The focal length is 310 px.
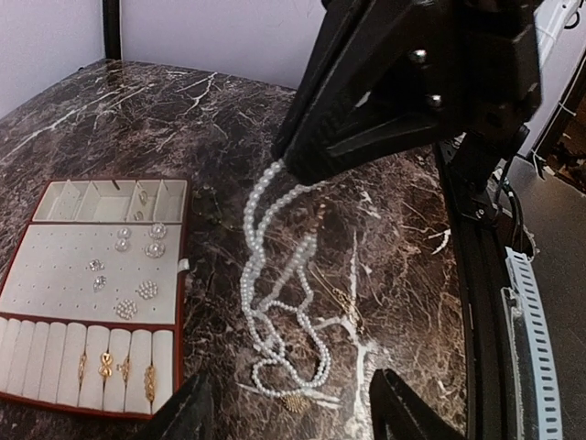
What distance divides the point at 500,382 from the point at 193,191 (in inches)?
13.65

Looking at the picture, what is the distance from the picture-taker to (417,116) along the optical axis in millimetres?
111

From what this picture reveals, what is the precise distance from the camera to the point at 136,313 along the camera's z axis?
7.38 inches

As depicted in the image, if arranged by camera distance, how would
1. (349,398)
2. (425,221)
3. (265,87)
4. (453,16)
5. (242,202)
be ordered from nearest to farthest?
(453,16), (349,398), (242,202), (425,221), (265,87)

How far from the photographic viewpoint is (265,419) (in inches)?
6.90

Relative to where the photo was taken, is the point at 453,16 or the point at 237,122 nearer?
the point at 453,16

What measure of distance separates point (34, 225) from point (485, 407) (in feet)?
1.362

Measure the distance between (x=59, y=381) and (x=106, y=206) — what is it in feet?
0.530

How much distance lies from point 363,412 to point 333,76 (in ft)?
0.674

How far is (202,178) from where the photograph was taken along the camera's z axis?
0.325m

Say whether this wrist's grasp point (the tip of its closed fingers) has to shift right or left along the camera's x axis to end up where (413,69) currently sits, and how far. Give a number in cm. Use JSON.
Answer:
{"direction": "right", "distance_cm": 4.2}

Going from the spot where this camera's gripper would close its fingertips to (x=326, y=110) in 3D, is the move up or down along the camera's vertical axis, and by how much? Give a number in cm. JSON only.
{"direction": "up", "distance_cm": 9.1}

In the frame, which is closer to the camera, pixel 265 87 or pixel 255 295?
pixel 255 295

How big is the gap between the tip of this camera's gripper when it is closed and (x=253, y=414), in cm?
11.2

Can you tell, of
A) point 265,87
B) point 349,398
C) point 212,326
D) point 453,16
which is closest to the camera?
point 453,16

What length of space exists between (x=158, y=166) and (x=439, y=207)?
0.339m

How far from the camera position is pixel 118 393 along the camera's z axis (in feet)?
0.492

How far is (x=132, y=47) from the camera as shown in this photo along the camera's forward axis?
61.5 cm

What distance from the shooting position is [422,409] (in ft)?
0.206

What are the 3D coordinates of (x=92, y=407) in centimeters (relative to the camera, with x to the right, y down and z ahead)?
(-11.4, 11.0, 13.9)

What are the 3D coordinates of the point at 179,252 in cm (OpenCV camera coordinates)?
(-8.0, 2.4, 22.7)

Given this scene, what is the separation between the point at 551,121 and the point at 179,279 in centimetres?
72.6

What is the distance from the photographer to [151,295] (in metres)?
0.196

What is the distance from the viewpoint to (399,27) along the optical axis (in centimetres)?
8.2

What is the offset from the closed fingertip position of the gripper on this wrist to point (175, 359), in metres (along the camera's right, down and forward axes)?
(-0.071, 0.032, 0.082)

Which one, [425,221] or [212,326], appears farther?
[425,221]

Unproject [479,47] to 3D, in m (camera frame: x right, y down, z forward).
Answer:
(0.067, -0.060, 0.083)
